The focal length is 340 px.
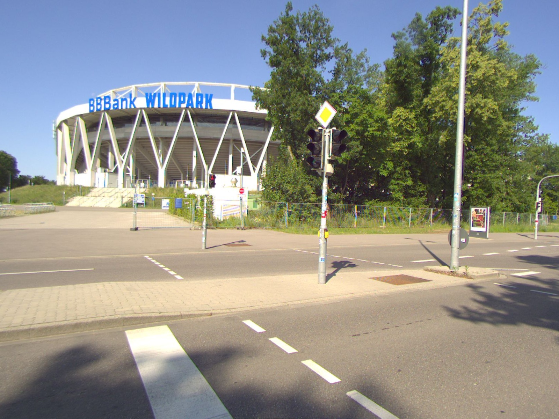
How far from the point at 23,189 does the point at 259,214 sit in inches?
2746

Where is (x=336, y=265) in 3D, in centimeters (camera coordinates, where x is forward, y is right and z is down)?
(978, 163, 152)

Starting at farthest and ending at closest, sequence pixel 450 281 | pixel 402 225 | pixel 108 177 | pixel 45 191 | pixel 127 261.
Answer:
pixel 108 177
pixel 45 191
pixel 402 225
pixel 127 261
pixel 450 281

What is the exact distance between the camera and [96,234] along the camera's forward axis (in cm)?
1681

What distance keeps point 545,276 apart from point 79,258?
12.9 m

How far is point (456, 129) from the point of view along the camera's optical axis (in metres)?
9.22

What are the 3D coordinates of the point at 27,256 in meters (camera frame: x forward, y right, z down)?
(10.75, -7.94, 1.42)

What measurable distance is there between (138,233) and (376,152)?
73.2ft

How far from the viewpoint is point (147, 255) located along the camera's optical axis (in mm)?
11601

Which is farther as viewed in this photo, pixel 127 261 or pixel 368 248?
pixel 368 248

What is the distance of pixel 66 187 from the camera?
68350mm

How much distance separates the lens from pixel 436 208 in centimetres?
4453

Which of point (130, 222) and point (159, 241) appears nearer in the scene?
point (159, 241)

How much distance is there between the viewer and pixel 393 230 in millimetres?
27126

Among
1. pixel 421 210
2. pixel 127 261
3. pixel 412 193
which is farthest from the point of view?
pixel 412 193

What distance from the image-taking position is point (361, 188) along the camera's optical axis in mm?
37229

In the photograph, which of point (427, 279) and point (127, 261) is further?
point (127, 261)

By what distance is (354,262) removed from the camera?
1035 cm

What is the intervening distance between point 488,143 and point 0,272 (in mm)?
47910

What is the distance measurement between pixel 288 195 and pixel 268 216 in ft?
7.89

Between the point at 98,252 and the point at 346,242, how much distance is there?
11.3 m

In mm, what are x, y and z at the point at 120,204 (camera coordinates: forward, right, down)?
(58841, -27293, -856)

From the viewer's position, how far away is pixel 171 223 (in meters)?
24.7
